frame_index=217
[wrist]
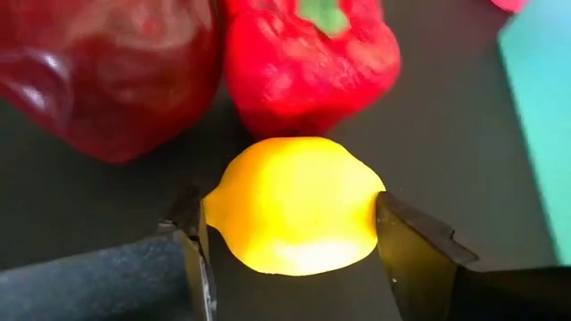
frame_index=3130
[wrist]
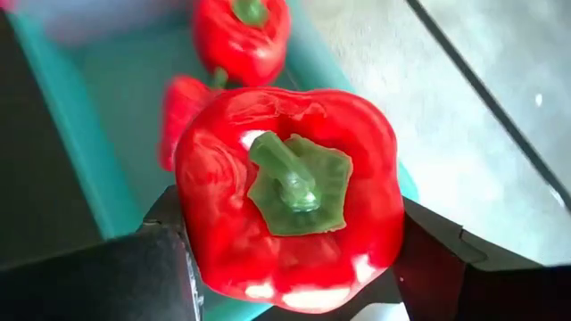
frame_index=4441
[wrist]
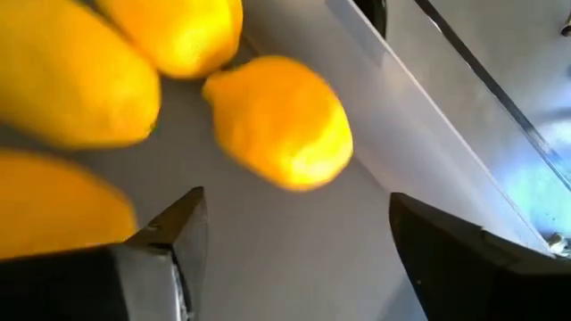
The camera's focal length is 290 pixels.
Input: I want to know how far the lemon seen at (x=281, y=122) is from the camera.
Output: Around 11.4 centimetres
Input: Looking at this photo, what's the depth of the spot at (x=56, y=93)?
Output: Around 8.6 centimetres
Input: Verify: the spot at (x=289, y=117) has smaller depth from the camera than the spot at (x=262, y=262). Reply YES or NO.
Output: YES
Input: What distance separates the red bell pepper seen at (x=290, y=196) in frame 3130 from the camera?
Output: Around 7.8 centimetres
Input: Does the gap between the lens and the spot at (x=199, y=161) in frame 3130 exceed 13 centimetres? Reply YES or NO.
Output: NO
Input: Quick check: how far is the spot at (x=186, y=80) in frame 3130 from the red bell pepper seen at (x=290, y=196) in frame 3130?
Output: Around 16.2 centimetres
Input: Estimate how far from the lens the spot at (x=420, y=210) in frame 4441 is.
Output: Around 8.6 centimetres
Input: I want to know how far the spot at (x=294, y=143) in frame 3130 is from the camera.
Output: Around 8.5 centimetres
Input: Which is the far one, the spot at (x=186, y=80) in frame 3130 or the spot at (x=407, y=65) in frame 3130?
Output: The spot at (x=407, y=65) in frame 3130
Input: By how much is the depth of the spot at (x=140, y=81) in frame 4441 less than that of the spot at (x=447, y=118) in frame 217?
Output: 8.6 centimetres
